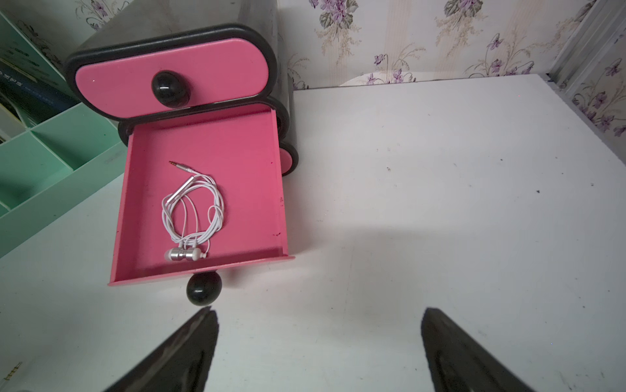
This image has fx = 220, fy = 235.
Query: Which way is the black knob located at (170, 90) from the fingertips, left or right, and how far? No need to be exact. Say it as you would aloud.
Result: Left: thirteen centimetres
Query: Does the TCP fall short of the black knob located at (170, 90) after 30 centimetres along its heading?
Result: No
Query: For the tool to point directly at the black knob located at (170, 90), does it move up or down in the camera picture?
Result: Up
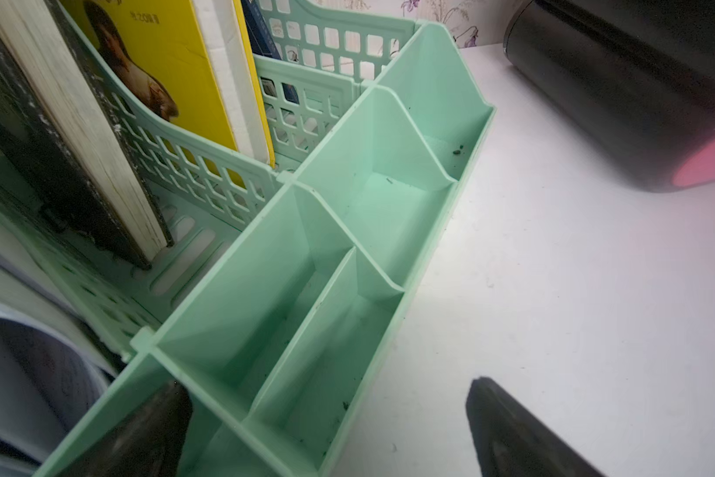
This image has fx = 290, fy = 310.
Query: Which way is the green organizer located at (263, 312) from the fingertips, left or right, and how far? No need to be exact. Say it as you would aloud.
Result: Left: three centimetres
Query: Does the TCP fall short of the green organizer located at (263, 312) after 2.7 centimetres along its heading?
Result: Yes
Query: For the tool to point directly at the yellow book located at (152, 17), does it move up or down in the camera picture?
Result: Up
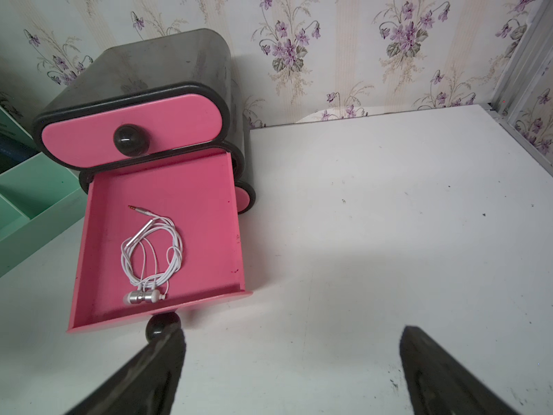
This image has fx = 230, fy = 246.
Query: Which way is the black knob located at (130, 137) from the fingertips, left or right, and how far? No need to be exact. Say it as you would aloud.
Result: Left: sixteen centimetres
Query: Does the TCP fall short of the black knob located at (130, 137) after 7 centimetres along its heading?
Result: Yes
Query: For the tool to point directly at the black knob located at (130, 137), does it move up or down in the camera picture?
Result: Up
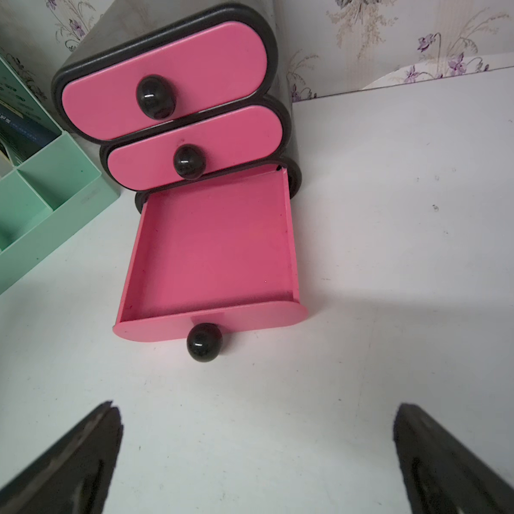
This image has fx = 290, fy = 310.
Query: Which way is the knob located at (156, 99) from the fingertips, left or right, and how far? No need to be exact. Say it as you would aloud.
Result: Left: eight centimetres
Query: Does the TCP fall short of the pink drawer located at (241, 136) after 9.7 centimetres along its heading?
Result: Yes
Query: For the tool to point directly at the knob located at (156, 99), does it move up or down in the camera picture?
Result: Up
